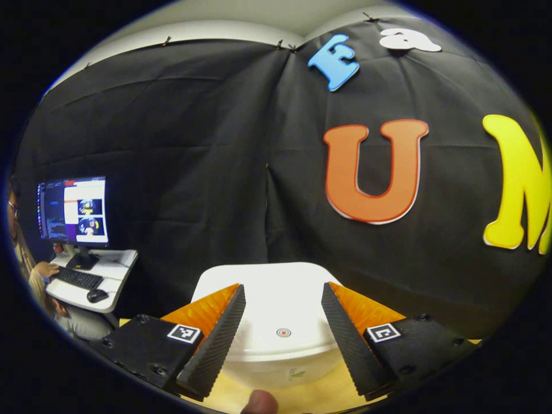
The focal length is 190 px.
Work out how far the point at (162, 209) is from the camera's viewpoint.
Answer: 0.660m
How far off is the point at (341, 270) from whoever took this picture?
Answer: 0.479m
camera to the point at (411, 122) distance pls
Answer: 0.295m
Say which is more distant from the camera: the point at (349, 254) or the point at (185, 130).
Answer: The point at (185, 130)
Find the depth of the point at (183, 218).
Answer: 0.690m
